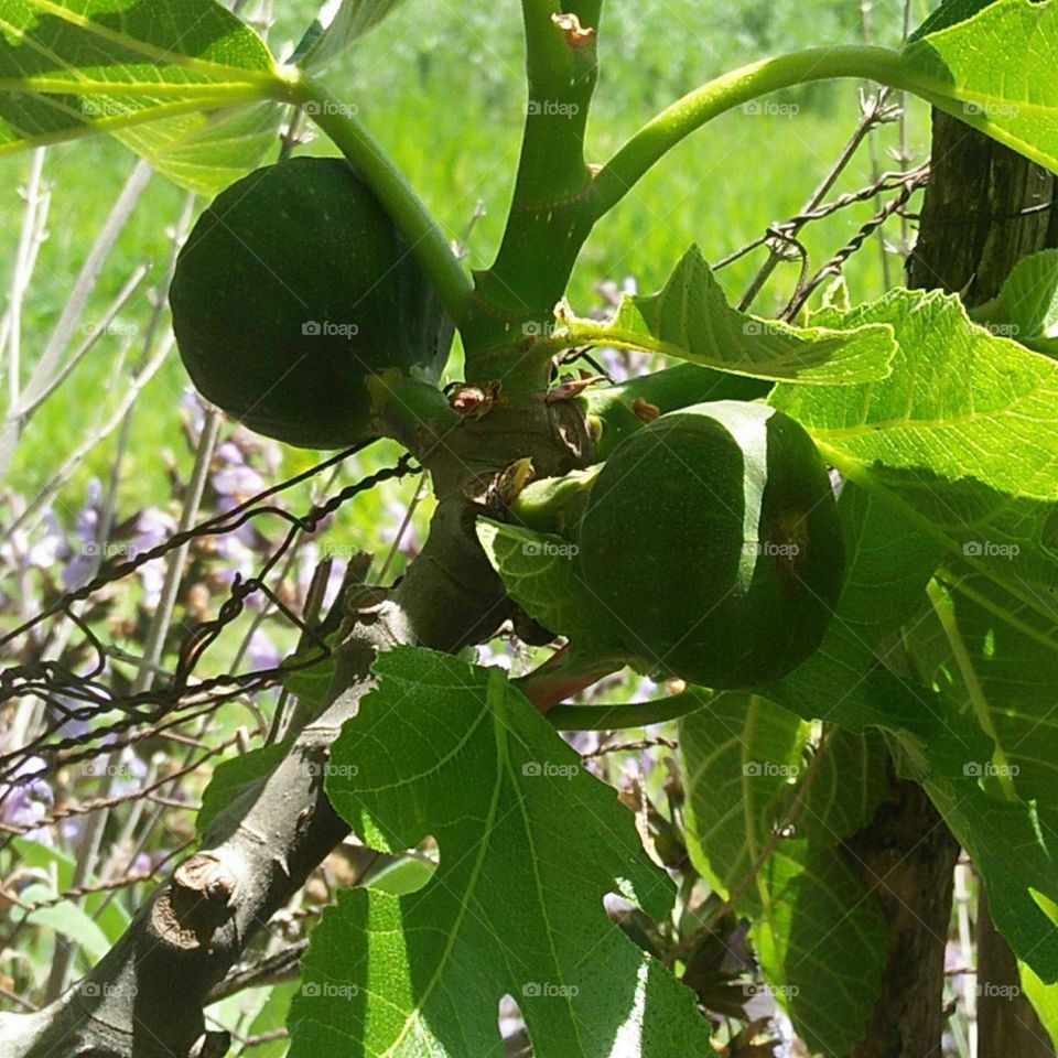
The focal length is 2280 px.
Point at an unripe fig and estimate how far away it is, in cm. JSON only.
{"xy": [302, 302], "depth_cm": 39.8}
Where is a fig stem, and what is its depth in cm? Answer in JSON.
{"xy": [745, 94], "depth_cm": 38.8}
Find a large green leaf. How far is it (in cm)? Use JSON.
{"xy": [731, 335], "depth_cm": 35.0}
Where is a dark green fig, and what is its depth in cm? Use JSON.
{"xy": [715, 546], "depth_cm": 35.5}
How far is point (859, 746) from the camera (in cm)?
44.7
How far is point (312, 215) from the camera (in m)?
0.393
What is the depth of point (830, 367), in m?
0.350
